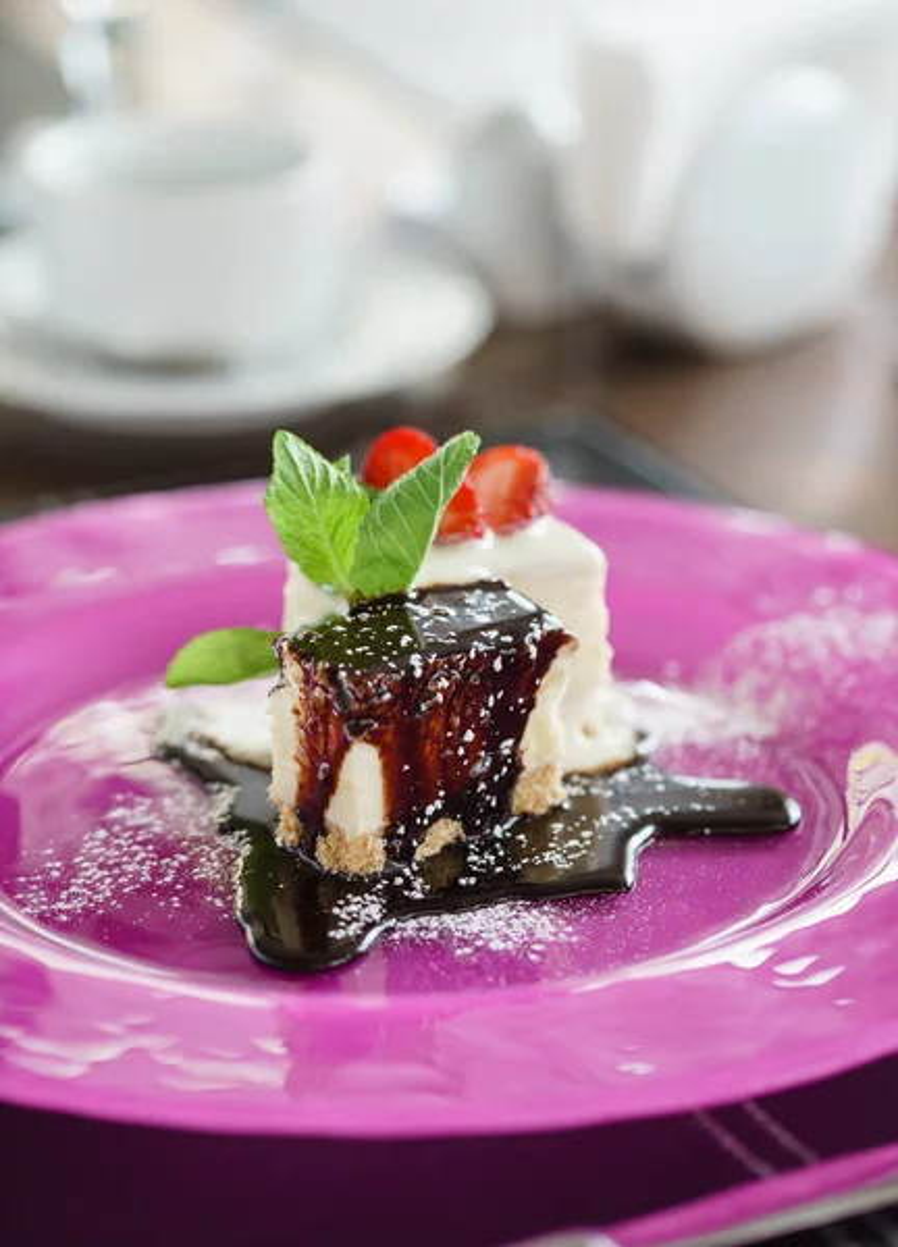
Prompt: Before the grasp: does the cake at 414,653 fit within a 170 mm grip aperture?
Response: yes

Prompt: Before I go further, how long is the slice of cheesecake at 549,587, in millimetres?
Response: roughly 83 mm

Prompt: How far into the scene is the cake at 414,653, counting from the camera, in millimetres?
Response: roughly 569 mm

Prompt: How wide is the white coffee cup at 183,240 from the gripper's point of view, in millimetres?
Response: roughly 92 mm

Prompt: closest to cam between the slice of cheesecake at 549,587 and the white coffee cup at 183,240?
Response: the slice of cheesecake

